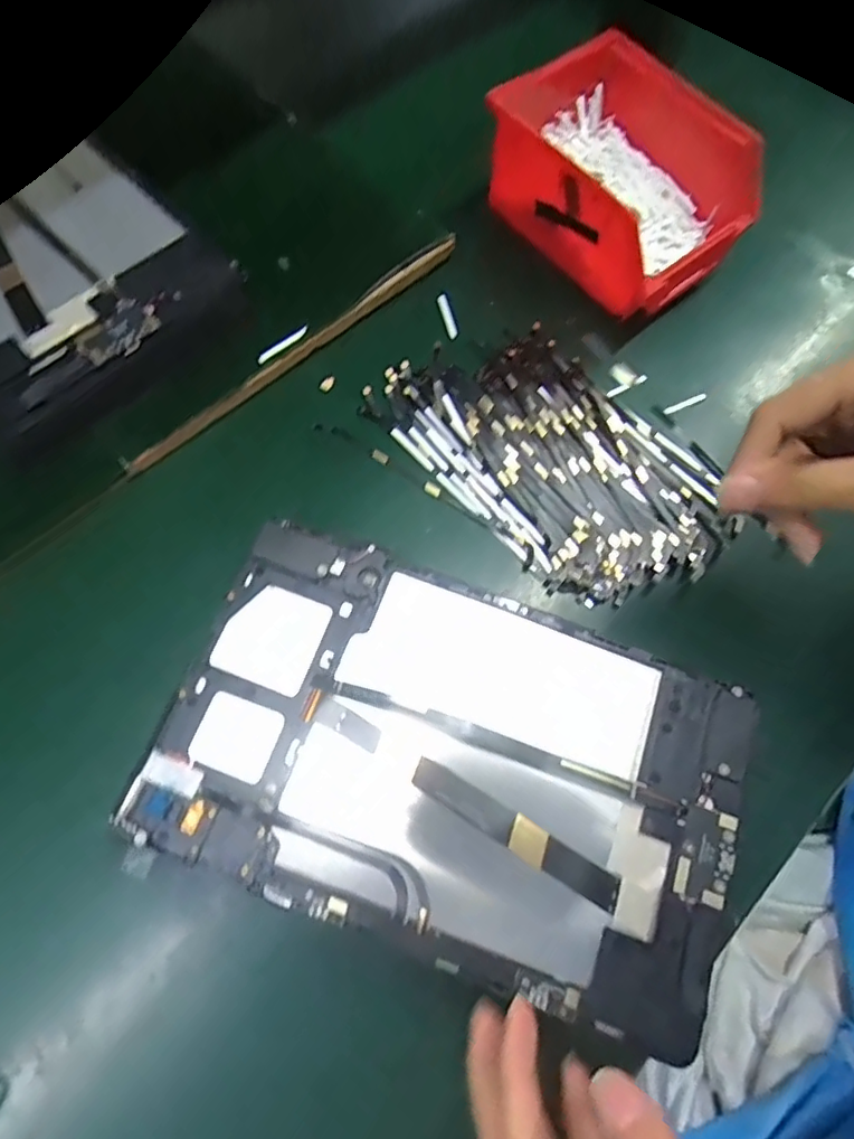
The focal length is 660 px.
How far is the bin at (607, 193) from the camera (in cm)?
38.6
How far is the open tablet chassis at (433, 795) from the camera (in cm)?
28.0
